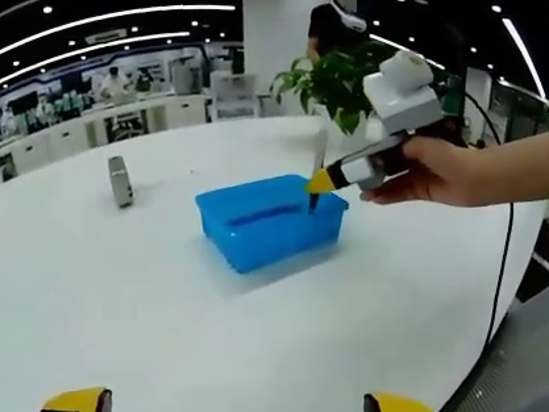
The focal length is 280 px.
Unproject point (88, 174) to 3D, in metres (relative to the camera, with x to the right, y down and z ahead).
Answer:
(-0.492, -0.108, 0.630)

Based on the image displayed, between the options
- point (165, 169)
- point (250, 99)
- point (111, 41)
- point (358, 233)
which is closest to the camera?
point (358, 233)

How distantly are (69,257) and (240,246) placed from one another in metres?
0.261

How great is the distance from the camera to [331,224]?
1.163ft

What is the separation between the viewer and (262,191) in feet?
1.354

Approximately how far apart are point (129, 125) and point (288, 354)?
5.367 m

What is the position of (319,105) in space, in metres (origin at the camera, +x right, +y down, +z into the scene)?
(0.137, -0.302, 0.791)

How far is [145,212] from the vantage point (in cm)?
43.0

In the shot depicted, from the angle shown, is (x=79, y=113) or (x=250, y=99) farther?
(x=79, y=113)

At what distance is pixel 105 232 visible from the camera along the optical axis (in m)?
0.374

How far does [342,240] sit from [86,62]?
5.905 meters

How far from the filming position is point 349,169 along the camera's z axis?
0.921 feet

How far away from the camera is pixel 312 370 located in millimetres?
200

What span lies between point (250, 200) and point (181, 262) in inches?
5.51

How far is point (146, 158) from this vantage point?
0.702 m

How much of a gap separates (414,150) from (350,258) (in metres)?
0.161

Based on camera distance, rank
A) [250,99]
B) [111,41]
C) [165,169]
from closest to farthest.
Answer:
[165,169] → [250,99] → [111,41]

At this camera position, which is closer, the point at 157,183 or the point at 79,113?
the point at 157,183

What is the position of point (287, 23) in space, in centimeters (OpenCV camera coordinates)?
(22.1, -217.9, 276.7)

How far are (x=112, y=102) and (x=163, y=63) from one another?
1.383 metres

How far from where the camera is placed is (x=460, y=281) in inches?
12.11

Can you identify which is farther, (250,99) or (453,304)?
(250,99)

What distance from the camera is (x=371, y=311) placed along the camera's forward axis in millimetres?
262
